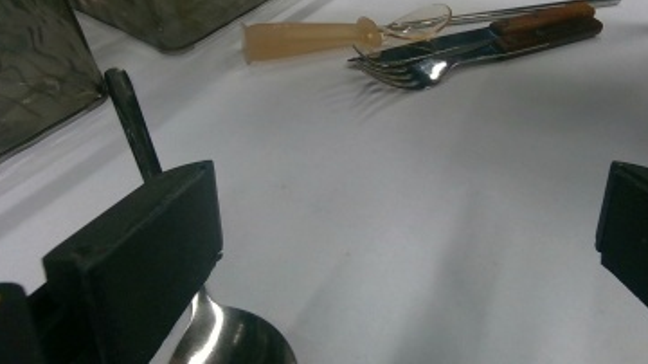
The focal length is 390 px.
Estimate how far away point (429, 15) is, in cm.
27.4
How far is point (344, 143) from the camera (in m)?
0.18
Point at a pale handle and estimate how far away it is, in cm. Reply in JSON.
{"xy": [272, 40], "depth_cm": 21.0}
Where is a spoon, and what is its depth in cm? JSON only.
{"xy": [227, 336], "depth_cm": 11.8}
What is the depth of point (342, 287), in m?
0.14
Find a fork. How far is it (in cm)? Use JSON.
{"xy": [416, 76], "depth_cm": 21.8}
